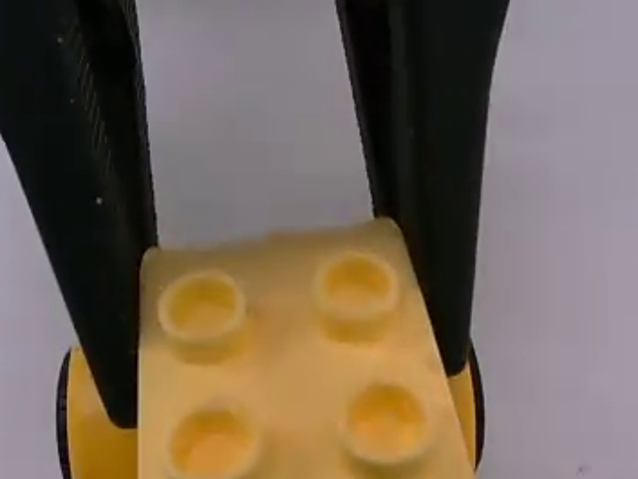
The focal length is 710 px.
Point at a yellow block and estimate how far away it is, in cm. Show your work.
Pixel: (304, 450)
Endpoints: (140, 432), (449, 390)
Apparent size = √((449 - 140)² + (432 - 390)²) = 312 px
Physical size ≈ 3.3 cm
Depth = focal length × physical size / apparent size = 710 × 3.3 / 312 = 7.5 cm
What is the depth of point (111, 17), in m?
0.096
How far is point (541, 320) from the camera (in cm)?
14.0
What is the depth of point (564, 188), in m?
0.164
